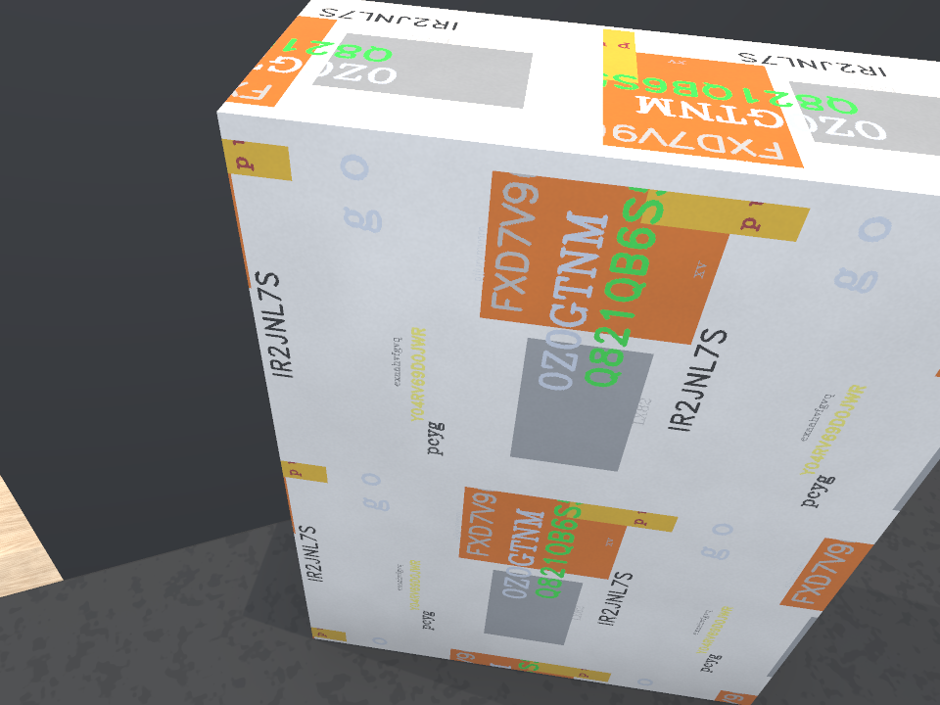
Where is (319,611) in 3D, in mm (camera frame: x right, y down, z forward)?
(-50, 86, 251)

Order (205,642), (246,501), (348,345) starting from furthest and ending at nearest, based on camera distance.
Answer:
1. (246,501)
2. (205,642)
3. (348,345)

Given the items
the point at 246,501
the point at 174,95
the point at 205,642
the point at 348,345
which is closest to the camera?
the point at 348,345

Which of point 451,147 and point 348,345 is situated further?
point 348,345

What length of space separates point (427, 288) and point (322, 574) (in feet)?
0.400

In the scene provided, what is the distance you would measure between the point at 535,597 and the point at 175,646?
0.129 m

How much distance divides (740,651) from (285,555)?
16.5cm

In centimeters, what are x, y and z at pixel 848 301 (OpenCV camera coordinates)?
(7.1, -1.0, 14.0)

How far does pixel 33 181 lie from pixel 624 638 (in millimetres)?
485

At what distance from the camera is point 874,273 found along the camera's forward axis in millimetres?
136

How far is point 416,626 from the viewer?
24.9 cm

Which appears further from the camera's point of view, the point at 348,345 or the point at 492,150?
the point at 348,345

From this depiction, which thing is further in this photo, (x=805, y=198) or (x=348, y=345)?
(x=348, y=345)

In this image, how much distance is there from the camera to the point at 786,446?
6.64 inches

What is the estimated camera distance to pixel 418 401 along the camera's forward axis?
0.573 feet

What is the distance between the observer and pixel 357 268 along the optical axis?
0.150 m

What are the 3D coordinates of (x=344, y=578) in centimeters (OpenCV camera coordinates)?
(-3.9, 7.0, 23.4)

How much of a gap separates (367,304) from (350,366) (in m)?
0.020

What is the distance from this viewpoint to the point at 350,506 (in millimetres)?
207

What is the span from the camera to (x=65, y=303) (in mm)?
579

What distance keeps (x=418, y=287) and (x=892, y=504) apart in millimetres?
123

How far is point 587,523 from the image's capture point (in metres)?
0.198

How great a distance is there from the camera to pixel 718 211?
131 mm
